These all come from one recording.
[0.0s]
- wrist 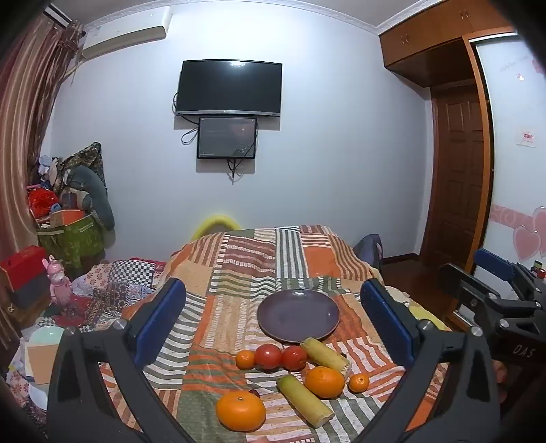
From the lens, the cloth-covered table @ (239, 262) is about 654 millimeters away.
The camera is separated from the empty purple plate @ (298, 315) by 462 millimeters.
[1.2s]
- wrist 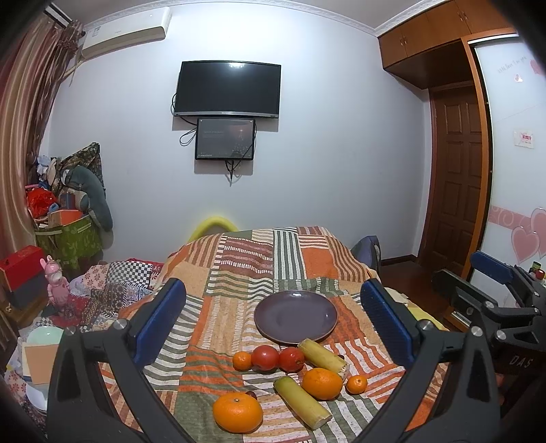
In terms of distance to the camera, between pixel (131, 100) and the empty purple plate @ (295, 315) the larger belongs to pixel (131, 100).
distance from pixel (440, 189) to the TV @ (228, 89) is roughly 2185 millimeters
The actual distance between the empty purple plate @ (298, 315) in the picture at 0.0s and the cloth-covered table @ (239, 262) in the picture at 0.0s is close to 271 millimeters.
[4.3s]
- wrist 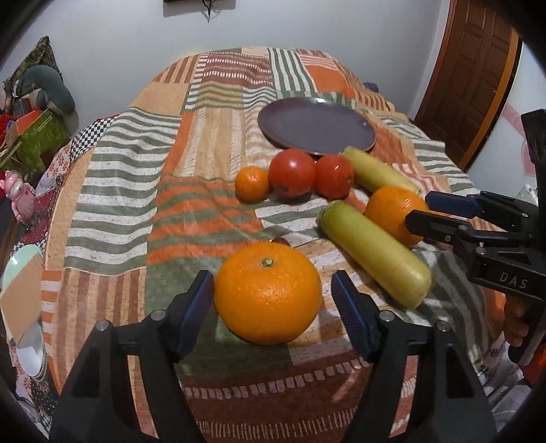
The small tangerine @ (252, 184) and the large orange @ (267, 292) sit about 131 millimeters from each other.
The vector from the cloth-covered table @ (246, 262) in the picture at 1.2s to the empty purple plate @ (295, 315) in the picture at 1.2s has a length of 263 millimeters.
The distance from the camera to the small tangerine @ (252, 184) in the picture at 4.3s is 211 millimeters.
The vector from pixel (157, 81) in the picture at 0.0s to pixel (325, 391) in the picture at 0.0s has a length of 1823 millimeters.
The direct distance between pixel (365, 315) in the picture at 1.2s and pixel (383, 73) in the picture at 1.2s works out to 2151 millimeters.
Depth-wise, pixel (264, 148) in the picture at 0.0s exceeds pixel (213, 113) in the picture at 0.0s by 209 millimeters.
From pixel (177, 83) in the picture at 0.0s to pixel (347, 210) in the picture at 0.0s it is 1698 millimeters.
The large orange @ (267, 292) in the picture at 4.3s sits 104 millimeters from the camera.
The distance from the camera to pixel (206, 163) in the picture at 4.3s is 256 millimeters.
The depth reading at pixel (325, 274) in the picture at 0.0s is 658 millimeters.
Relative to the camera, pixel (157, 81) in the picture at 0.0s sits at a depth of 1125 millimeters.
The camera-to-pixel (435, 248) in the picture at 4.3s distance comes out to 168 millimeters.
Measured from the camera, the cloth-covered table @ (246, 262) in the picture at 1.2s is 666 millimeters away.
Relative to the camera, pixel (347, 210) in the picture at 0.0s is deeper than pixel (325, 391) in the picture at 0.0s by 1493 millimeters.
